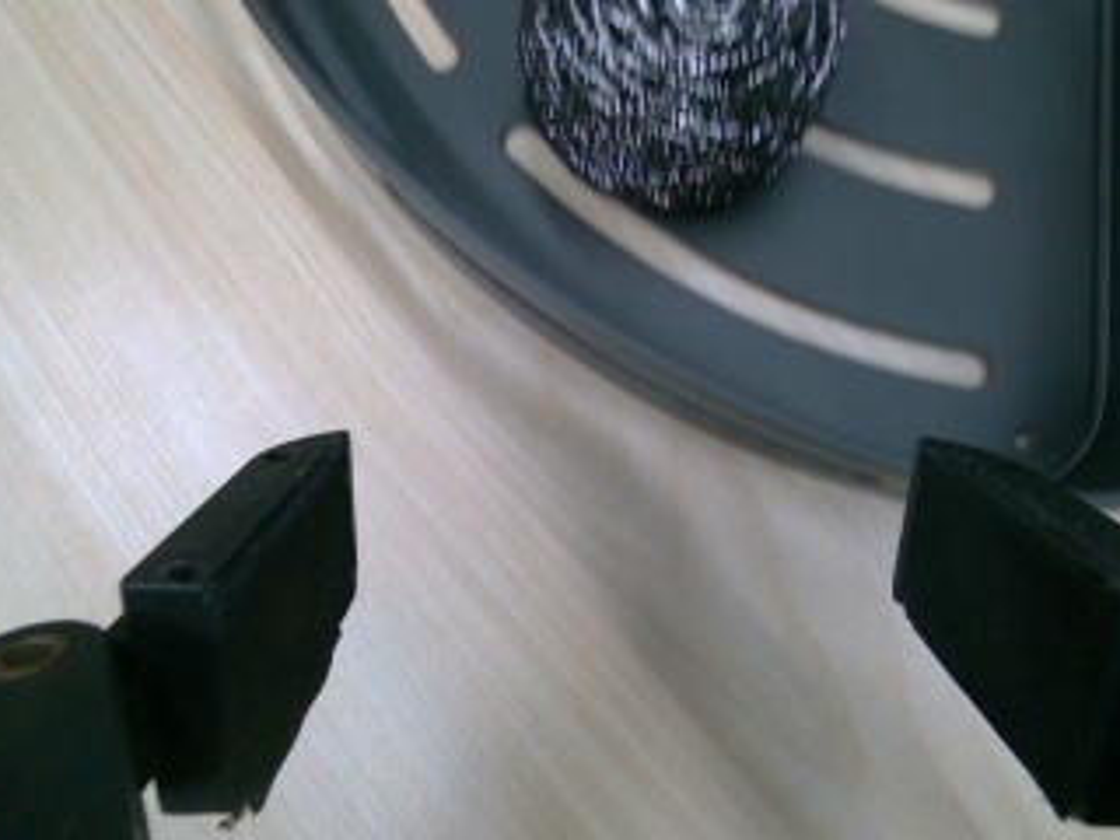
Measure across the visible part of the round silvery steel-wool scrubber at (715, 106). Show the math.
Actual span ~ 5.7 cm
Edges: (530, 106), (820, 106)
Span in pixels = 820 - 530 = 290 px
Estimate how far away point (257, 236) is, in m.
0.18
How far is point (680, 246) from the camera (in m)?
0.17
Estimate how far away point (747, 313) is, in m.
0.17
